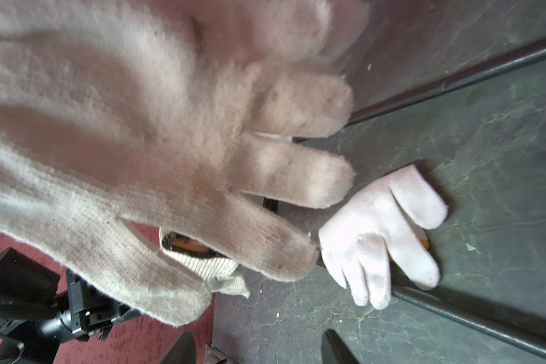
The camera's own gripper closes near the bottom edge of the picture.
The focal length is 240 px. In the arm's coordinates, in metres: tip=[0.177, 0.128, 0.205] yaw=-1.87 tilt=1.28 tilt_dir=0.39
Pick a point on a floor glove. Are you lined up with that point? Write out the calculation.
Floor glove: at (384, 235)
Going straight down, the gripper lands at: (509, 331)
Gap right in the picture ~ -0.070 m
Gap up in the picture ~ 0.081 m
Picture right, in the arm's axes = (cos(yaw), sin(yaw)) = (cos(-1.87), sin(-1.87)) = (-0.295, -0.956)
Picture up, in the arm's axes = (-sin(yaw), cos(yaw)) = (0.956, -0.295)
Move = gap right * picture right + gap up * picture up = -0.070 * (-0.295, -0.956) + 0.081 * (0.956, -0.295) = (0.098, 0.043) m
Target = tip + move = (0.177, 0.128) + (0.098, 0.043) = (0.275, 0.171) m
Distance to move = sqrt(0.098**2 + 0.043**2) = 0.107 m
Lined up (within 0.02 m)? 0.107 >= 0.02, so no
